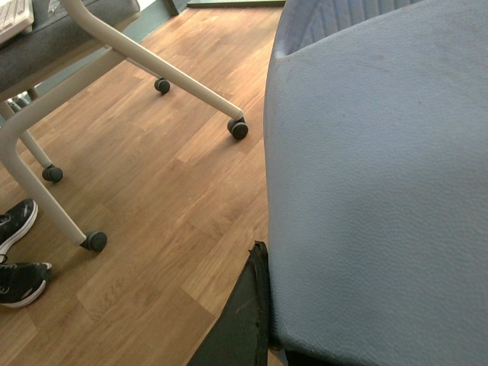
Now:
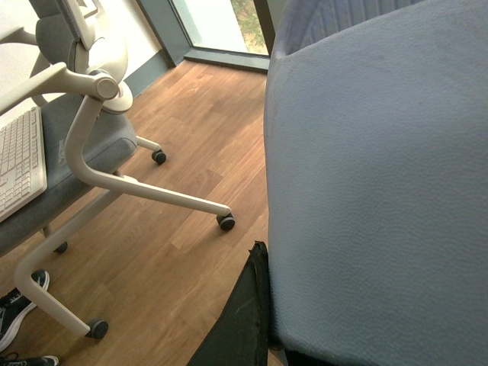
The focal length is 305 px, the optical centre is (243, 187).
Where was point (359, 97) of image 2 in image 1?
on the gripper
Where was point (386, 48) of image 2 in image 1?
on the gripper
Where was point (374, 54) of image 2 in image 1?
on the gripper
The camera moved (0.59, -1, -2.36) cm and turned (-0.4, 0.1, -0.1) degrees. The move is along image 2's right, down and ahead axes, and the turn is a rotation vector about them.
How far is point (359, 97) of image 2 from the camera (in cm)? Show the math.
Match in image 1: it moves with the camera, so can't triangulate
Estimated depth ≈ 6.7 cm
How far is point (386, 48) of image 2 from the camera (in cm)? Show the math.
Match in image 1: it moves with the camera, so can't triangulate
Estimated depth ≈ 6.6 cm
